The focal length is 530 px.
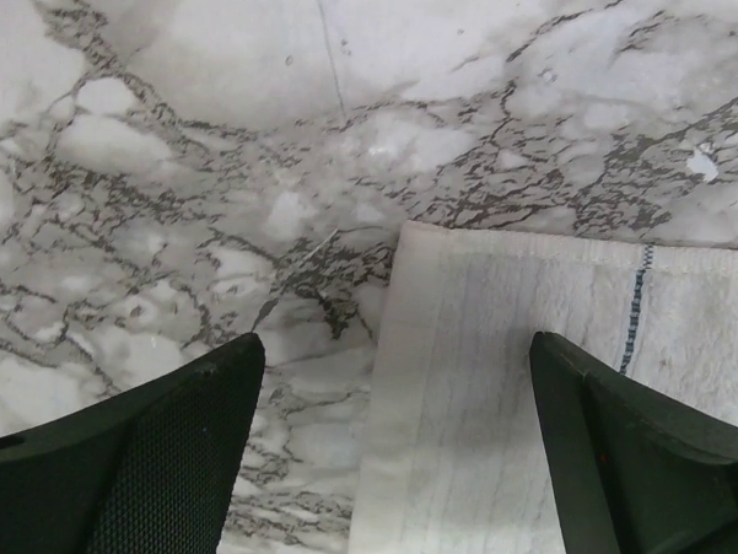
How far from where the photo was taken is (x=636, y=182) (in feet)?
0.436

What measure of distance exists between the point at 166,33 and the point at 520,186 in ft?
0.342

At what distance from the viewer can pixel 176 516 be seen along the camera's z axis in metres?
0.099

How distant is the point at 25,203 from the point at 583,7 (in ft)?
0.556

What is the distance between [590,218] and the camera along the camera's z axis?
138mm

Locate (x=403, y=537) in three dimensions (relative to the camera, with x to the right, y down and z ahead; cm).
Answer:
(1.2, 8.6, 17.5)

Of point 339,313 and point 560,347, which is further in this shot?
point 339,313

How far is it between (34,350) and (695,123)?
211 mm

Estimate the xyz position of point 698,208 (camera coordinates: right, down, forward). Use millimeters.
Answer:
(86, -18, 131)

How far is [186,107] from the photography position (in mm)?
154

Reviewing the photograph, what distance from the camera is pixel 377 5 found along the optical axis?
136 millimetres

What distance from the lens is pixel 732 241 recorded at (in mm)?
131

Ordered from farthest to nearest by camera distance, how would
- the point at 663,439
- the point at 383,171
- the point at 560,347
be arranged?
the point at 383,171, the point at 560,347, the point at 663,439

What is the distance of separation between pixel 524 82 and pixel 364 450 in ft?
0.389

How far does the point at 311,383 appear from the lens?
16.8cm

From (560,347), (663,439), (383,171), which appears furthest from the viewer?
(383,171)

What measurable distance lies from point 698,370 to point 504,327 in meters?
0.056

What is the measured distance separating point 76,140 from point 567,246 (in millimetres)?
144

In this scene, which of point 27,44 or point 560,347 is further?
point 27,44

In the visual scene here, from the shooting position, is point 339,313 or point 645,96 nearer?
point 645,96

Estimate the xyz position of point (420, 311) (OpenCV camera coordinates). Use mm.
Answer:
(15, 10, 154)

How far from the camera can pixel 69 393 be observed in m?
0.188

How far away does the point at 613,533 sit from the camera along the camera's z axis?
86mm
